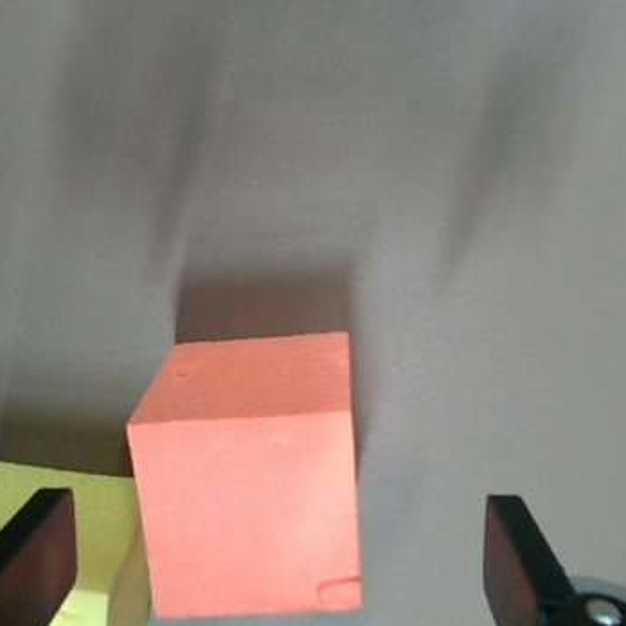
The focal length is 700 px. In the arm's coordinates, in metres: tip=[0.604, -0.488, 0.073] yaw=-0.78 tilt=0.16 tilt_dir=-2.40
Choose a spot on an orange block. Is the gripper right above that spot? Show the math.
Orange block: at (247, 497)
Going straight down, the gripper lands at: (286, 492)
Gap right in the image: about -0.011 m
Gap up in the image: about -0.002 m
Image right, in the arm's axes = (cos(yaw), sin(yaw)) = (cos(-0.78), sin(-0.78)) = (0.711, -0.703)
Image up, in the arm's axes = (-sin(yaw), cos(yaw)) = (0.703, 0.711)
Move = gap right * image right + gap up * image up = -0.011 * (0.711, -0.703) + (-0.002) * (0.703, 0.711) = (-0.009, 0.006) m
Target = tip + move = (0.604, -0.488) + (-0.009, 0.006) = (0.595, -0.482) m
Length of the move = sqrt((-0.009)^2 + 0.006^2) = 0.011 m
Lined up (within 0.02 m)? 0.011 < 0.02, so yes
